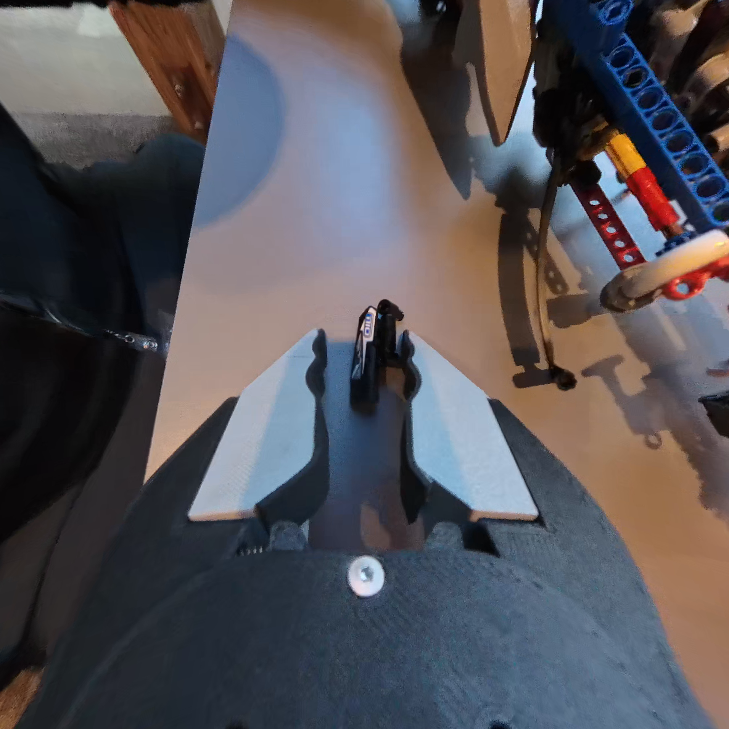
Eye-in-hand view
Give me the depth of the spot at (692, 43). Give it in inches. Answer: approx. 3.5 inches
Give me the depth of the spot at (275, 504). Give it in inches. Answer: approx. 2.6 inches
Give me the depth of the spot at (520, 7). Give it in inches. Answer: approx. 4.2 inches
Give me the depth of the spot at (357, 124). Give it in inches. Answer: approx. 7.2 inches
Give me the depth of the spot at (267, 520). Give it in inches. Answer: approx. 2.5 inches
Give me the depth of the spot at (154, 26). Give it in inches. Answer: approx. 28.8 inches
